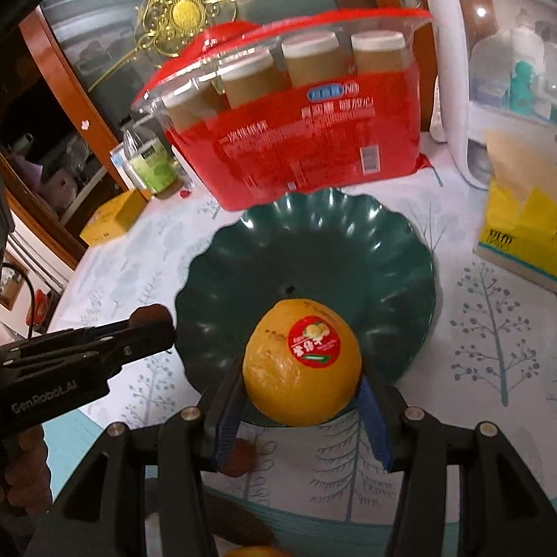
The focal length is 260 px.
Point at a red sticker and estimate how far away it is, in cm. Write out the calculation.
Pixel: (313, 339)
Endpoints: (294, 323), (333, 362)
Size in pixels = sqrt((333 - 294)^2 + (362 - 323)^2) = 55 px
Actual size: about 2.0 cm
Distance = focal length * actual size / size in pixels = 260 * 2.0 / 55 = 9.5 cm
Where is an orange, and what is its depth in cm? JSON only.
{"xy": [301, 362], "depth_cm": 9.0}
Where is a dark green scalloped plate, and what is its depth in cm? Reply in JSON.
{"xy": [332, 248], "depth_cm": 25.1}
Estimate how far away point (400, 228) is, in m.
0.220
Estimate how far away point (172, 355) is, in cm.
24.7
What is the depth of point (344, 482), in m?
0.149
